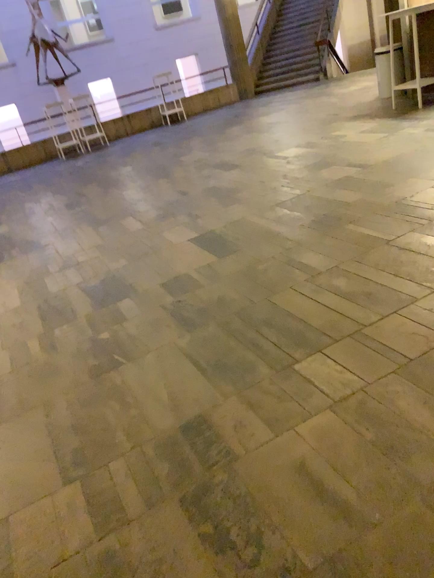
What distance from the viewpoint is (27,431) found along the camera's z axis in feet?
6.59

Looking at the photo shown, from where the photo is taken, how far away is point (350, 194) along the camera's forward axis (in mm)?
3686

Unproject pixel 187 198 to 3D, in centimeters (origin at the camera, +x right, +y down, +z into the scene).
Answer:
(-28, -82, 470)

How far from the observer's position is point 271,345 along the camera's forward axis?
214 centimetres

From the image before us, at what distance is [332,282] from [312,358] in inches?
26.1

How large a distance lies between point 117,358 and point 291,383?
0.91 meters

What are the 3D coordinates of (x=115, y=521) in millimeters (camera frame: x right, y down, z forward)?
(-312, 742, 1489)

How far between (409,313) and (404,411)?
1.97 ft

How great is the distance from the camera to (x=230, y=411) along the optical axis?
71.8 inches

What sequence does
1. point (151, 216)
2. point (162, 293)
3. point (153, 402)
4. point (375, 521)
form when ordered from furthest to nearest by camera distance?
point (151, 216) → point (162, 293) → point (153, 402) → point (375, 521)

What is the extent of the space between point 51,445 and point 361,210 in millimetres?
2481

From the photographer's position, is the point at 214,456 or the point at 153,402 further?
the point at 153,402

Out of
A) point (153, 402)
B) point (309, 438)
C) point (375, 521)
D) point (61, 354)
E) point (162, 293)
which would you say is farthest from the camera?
point (162, 293)

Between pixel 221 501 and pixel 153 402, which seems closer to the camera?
pixel 221 501

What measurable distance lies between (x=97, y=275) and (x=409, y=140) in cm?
335

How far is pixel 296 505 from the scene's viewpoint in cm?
138

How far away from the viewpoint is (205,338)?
2.32 m

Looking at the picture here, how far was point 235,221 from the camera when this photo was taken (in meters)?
3.77

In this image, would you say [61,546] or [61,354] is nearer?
[61,546]

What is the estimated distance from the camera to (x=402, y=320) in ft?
6.75

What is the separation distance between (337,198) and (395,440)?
247 cm

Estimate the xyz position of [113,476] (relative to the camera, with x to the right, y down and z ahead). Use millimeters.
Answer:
(-355, 669, 1657)

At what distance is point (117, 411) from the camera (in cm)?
198
